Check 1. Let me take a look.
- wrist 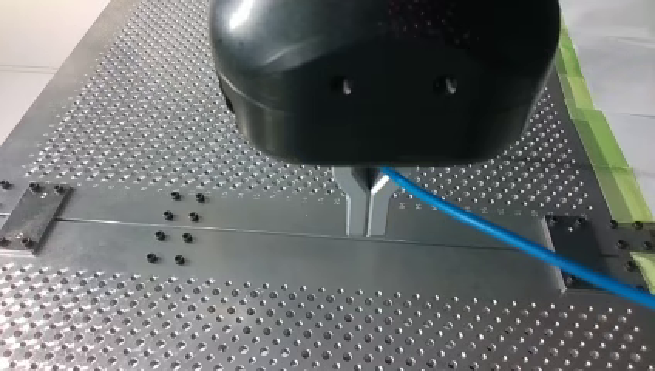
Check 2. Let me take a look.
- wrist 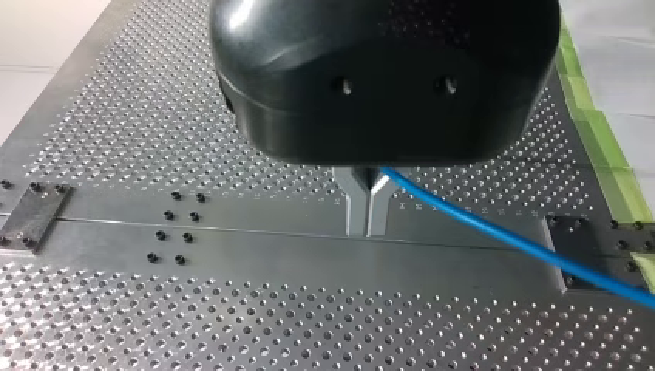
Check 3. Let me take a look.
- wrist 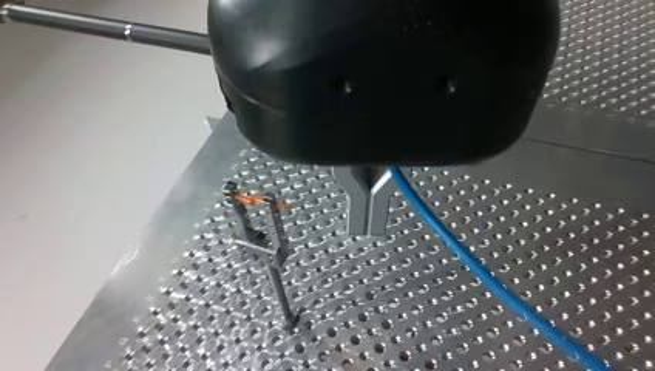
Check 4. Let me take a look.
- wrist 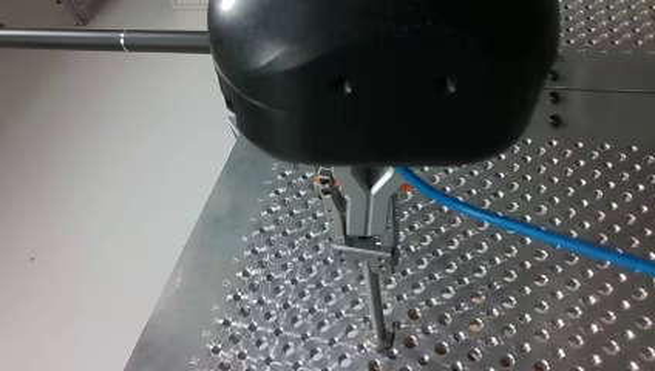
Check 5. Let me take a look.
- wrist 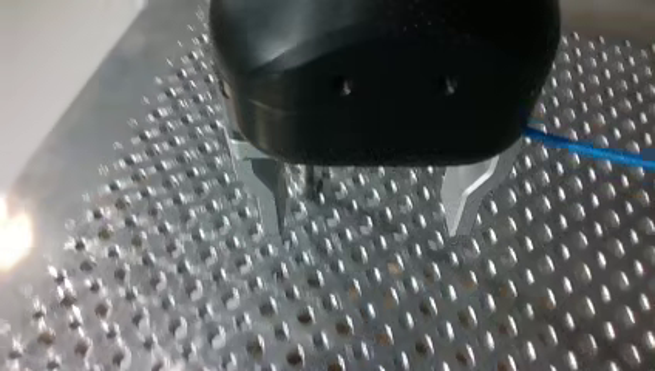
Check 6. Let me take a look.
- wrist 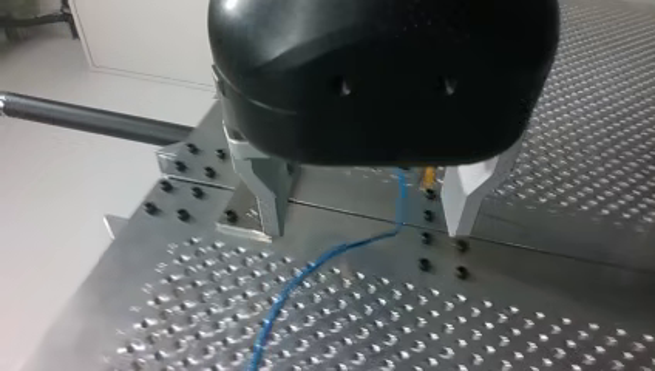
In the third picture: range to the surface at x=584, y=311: 14.8 inches
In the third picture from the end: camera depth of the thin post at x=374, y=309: 10.9 inches
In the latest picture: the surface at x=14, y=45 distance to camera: 77.6 inches
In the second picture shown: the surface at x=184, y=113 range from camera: 26.7 inches
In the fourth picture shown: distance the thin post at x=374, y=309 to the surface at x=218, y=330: 5.0 inches
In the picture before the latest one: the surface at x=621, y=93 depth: 13.3 inches
